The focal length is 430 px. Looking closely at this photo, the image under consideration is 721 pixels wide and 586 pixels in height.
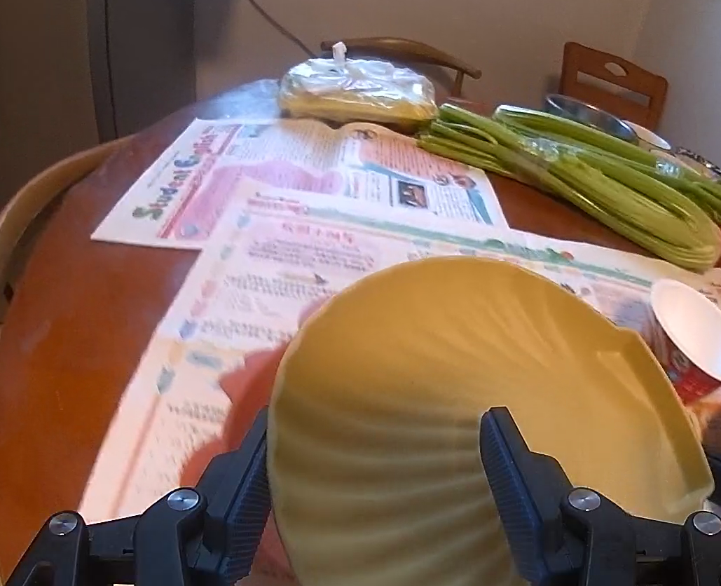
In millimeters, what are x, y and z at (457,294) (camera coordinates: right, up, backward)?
(32, -1, -139)

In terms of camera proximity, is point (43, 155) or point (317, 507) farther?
point (43, 155)

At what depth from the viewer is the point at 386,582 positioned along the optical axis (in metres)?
0.087

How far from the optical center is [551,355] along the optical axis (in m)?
0.141

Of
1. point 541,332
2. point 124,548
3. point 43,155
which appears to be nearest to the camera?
point 124,548

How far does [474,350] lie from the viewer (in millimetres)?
135

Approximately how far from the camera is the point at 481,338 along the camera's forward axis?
13.8 centimetres

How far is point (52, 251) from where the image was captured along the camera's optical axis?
30.6cm

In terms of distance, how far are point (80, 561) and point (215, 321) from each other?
0.740 feet

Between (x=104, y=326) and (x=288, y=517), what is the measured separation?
0.771 ft

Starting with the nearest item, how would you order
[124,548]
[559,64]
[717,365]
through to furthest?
[124,548] → [717,365] → [559,64]

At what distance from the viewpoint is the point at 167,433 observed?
0.212 meters

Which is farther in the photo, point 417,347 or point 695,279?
point 695,279

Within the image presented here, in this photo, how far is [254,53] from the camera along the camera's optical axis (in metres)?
1.221

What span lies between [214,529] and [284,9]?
1.427 meters

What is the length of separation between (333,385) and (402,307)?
0.113 ft

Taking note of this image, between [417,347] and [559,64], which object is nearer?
[417,347]

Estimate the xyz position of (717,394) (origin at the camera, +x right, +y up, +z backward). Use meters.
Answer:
(0.304, -0.086, -0.270)

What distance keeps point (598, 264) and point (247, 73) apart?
4.210 ft

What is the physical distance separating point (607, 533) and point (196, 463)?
19.9 cm

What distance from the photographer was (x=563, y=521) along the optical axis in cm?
6.8

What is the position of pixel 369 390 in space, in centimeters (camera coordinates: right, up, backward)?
(0.2, -2.7, -11.6)

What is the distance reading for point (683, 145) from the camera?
103.3 cm
